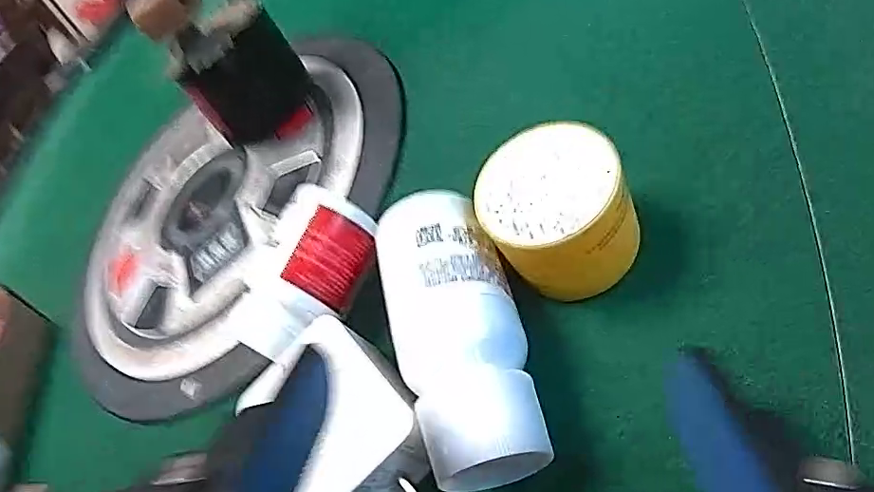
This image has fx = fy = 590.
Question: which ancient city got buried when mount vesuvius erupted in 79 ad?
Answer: pompeii was buried by that eruption, along with nearby herculaneum.

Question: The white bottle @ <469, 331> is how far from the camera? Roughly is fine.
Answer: 14 cm

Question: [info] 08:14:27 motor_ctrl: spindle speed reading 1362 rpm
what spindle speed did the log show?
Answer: 1362 rpm

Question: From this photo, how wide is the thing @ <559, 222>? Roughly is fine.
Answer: 4 cm

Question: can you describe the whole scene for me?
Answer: a gripper with blue fingertips is over a green surface with a few containers bunched together, including white bottles and a round yellow one. a grey and black wheel-like disc sits to the left, with a dark object blurred above it. the left side of the picture is pretty blurry.

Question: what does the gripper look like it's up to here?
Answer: it seems to be moving in over a cluster of containers, maybe to pick one up.

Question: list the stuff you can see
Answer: white bottles, yellow container, wheel-like disc, dark blurry object, blue gripper tips

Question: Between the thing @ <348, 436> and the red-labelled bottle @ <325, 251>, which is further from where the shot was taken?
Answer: The red-labelled bottle

